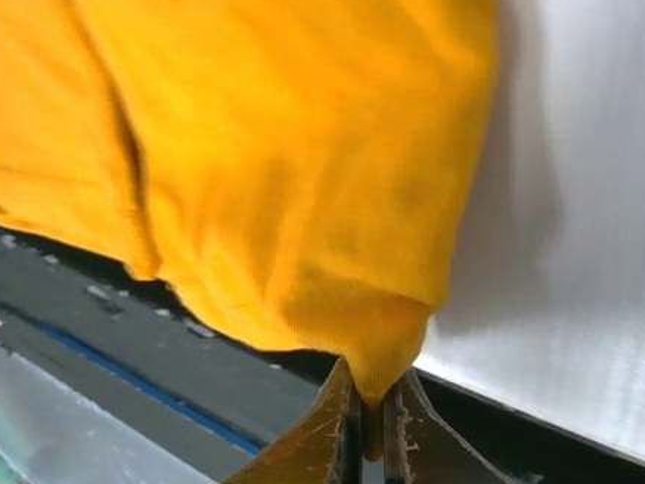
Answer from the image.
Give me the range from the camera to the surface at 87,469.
21.0 in

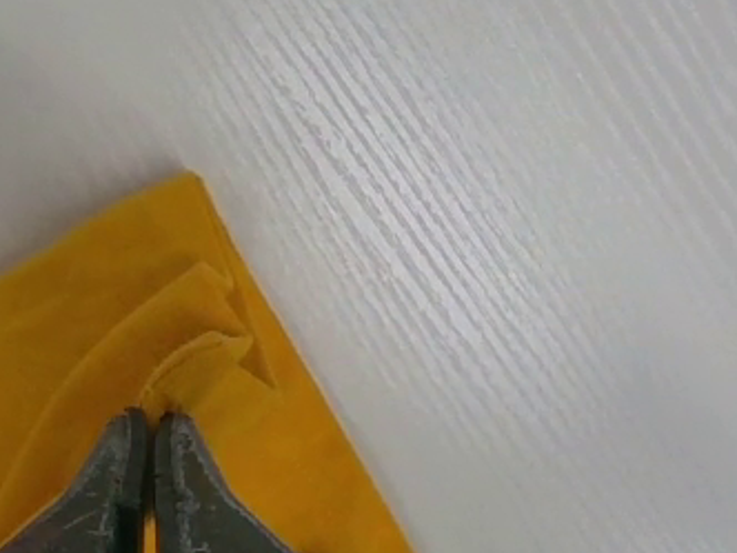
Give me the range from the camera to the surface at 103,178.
8.4 in

